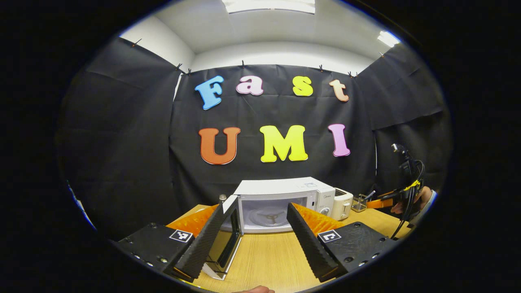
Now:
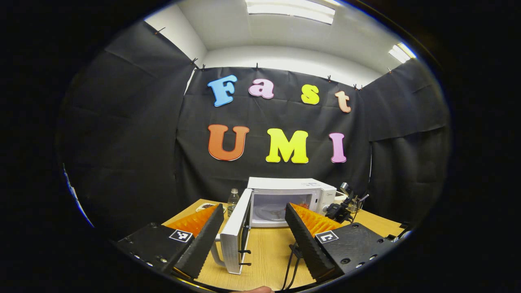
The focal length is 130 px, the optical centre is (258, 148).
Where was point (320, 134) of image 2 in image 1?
[318, 126]
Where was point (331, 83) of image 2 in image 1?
[324, 72]
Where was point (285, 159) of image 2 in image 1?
[282, 158]
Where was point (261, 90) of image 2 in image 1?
[249, 88]
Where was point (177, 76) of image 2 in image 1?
[163, 84]
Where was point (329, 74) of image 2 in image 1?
[321, 64]
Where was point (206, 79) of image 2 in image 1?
[193, 83]
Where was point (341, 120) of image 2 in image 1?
[339, 110]
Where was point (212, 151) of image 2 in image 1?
[204, 156]
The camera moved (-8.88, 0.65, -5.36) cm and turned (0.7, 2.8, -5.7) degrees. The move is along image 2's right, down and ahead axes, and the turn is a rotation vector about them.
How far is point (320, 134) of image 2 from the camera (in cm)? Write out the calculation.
In image 1: (318, 126)
Lens distortion: small
With the camera's turn undone = (318, 126) rotated by (-0.7, -2.8, 5.7) degrees = (312, 134)
Parallax in x = 312 - 320 = -8 px, too small to triangulate
Depth by eye: about 99.2 cm
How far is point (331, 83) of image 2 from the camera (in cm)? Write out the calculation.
In image 1: (324, 72)
Lens distortion: too large to triangulate
Depth by eye: about 108.3 cm
